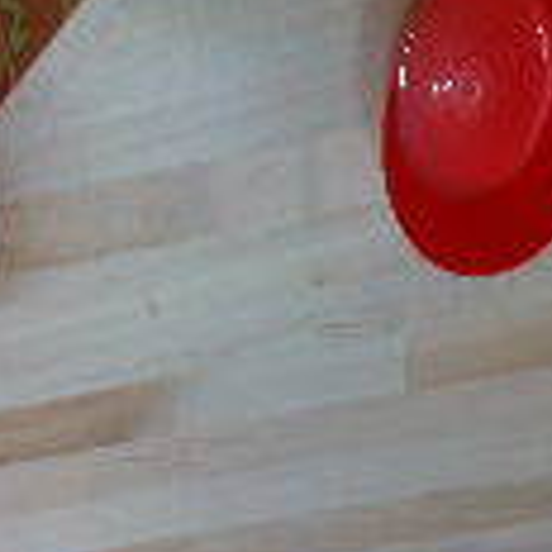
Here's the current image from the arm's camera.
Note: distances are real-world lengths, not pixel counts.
How far do you reckon the spot at pixel [378, 64] is from the spot at pixel [78, 173]?
Roughly 0.180m
Tell me how far into the scene the spot at pixel [64, 340] sits, measured from the camera.
Roughly 0.393m
Can you measure the spot at pixel [216, 121] to the spot at pixel [202, 497]?
Roughly 0.215m
How far away from the viewer does the spot at pixel [97, 202] sit?
Roughly 0.358m
